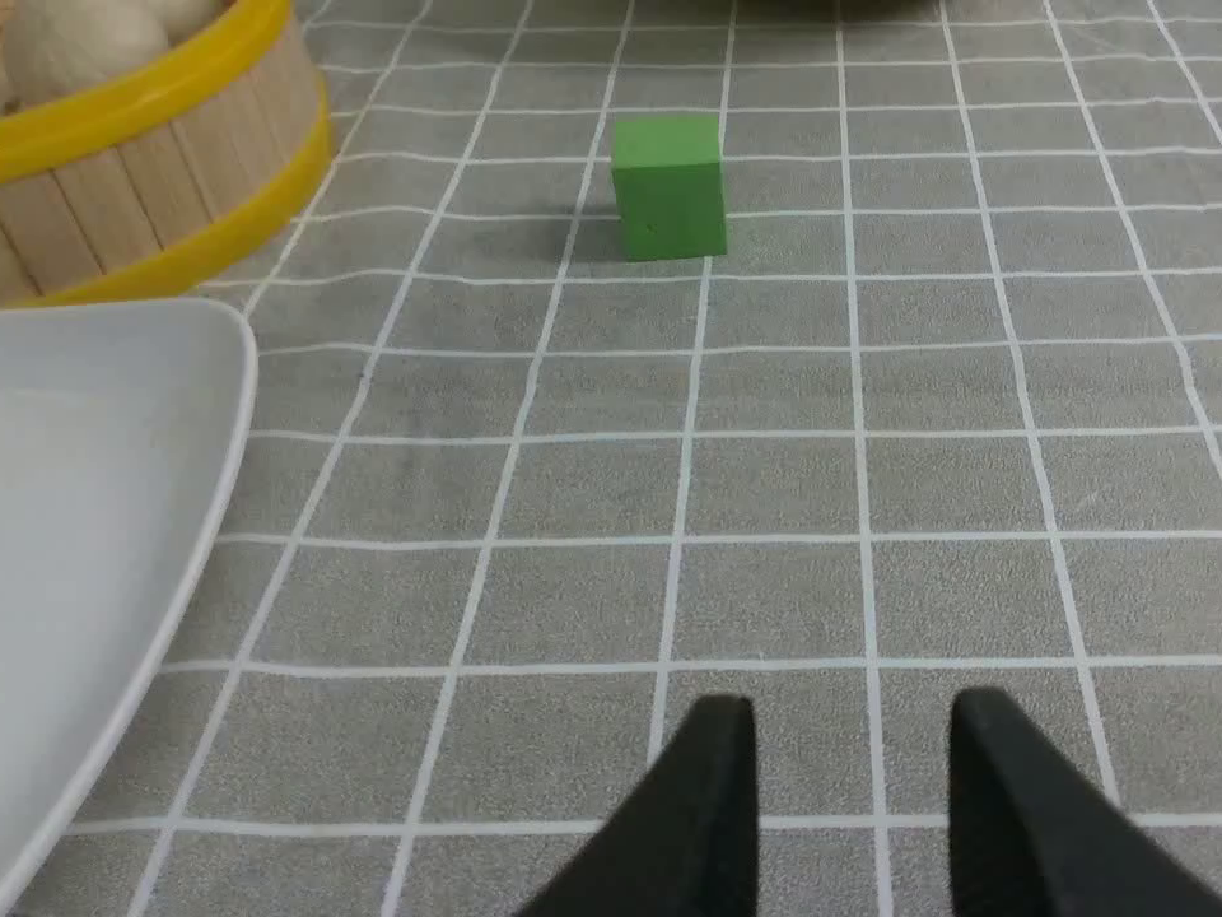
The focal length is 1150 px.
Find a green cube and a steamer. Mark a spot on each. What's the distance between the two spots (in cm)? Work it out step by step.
Green cube: pixel (668, 185), depth ≈ 35.8 cm
Steamer: pixel (131, 191), depth ≈ 34.3 cm
Gap across the image ≈ 15.8 cm
Depth gap = 35.8 - 34.3 = 1.5 cm
Total distance = √(gap across the image² + depth gap²) = √(15.8² + 1.5²) = 15.9 cm
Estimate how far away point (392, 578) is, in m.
0.277
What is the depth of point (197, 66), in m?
0.347
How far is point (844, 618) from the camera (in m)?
0.267
